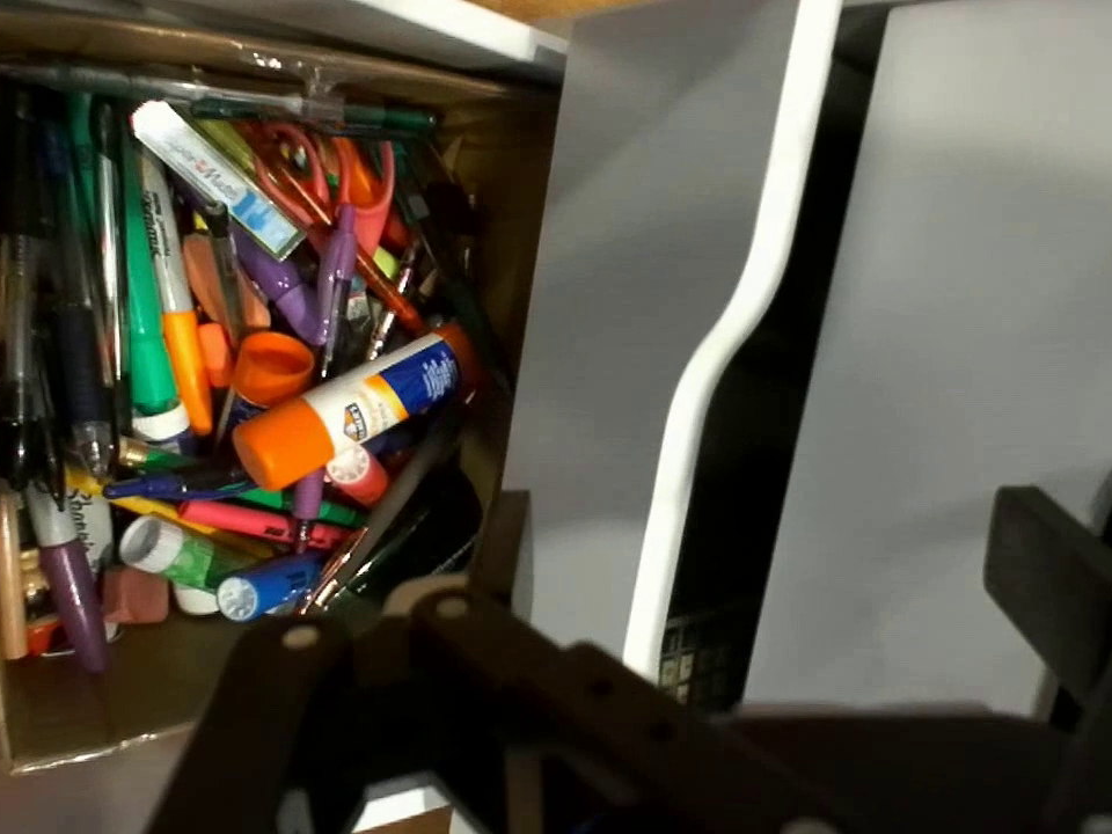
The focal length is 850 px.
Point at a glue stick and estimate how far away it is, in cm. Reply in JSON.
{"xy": [359, 403], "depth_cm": 32.1}
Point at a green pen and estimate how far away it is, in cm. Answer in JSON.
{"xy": [154, 389], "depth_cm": 31.9}
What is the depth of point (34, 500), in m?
0.290
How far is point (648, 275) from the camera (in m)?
0.265
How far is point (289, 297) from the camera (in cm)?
33.7
